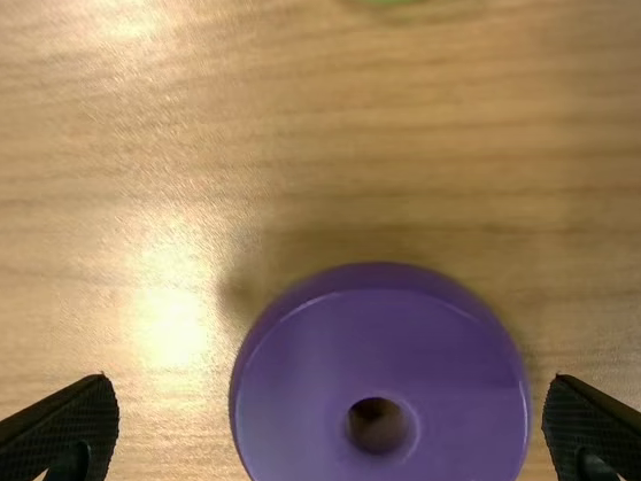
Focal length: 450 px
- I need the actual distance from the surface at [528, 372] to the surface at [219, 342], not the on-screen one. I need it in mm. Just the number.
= 88
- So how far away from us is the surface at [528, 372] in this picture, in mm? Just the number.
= 123
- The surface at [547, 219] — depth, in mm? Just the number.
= 115
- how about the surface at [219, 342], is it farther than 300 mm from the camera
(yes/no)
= no
